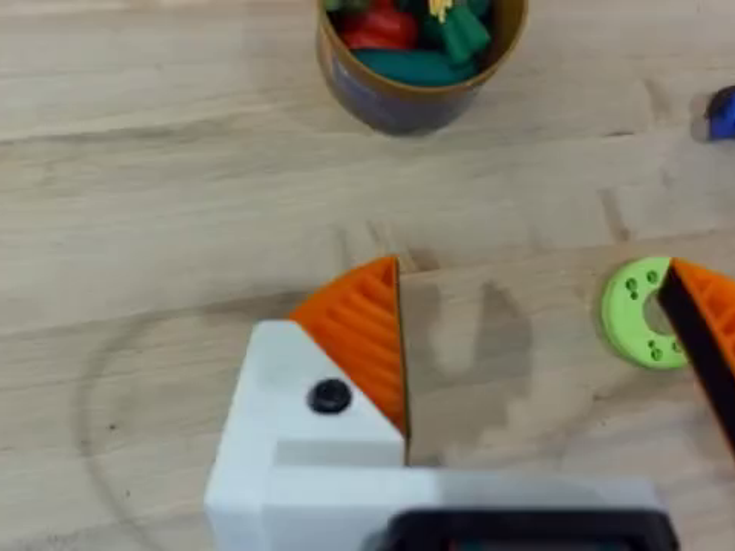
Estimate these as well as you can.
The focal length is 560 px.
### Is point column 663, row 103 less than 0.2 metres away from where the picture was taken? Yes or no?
No

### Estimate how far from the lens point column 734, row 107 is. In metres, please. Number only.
0.371

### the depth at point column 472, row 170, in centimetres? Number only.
37.6

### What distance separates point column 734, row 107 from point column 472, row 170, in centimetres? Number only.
18.5

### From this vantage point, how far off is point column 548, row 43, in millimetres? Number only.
386

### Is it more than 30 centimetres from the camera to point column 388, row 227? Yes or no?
Yes

